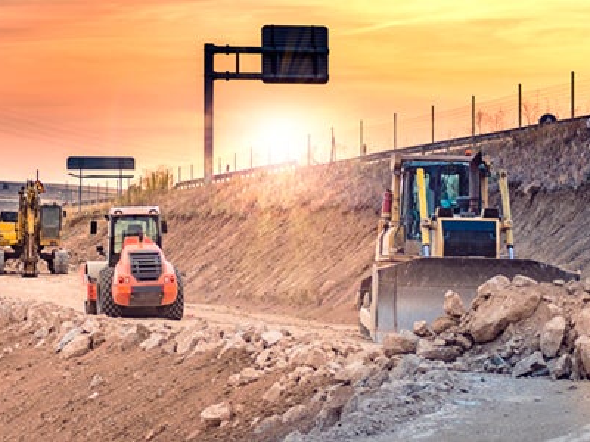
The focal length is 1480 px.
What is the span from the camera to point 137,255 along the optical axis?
32273 millimetres

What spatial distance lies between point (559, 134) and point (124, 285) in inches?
603

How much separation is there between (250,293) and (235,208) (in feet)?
53.1

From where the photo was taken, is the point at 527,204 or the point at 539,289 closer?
the point at 539,289

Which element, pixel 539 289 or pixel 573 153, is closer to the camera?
pixel 539 289

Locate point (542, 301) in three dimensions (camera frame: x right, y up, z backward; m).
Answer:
(3.09, -1.00, -18.46)

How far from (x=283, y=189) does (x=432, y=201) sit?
36783 mm

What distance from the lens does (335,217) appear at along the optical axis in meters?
52.2

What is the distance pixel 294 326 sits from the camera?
32910mm

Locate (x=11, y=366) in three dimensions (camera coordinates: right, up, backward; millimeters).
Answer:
(-5863, -3000, -30669)

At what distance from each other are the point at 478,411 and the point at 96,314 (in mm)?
19020

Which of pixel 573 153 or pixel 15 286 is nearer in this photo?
pixel 573 153

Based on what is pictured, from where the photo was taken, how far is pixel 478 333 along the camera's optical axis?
60.2 ft

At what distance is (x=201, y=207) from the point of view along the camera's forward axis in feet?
235

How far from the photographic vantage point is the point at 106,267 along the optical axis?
33536 mm

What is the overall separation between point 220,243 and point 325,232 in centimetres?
1120

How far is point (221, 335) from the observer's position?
23.8 m

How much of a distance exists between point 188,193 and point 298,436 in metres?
61.8

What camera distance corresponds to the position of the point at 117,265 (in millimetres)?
32468

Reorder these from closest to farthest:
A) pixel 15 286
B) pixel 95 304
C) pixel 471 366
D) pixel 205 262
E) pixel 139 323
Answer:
pixel 471 366 < pixel 139 323 < pixel 95 304 < pixel 15 286 < pixel 205 262

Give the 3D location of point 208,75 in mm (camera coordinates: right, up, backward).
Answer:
(-3984, 6709, -68442)

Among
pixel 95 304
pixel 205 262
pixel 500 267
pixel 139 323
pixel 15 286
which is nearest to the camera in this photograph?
pixel 500 267

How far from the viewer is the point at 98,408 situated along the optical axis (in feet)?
76.3
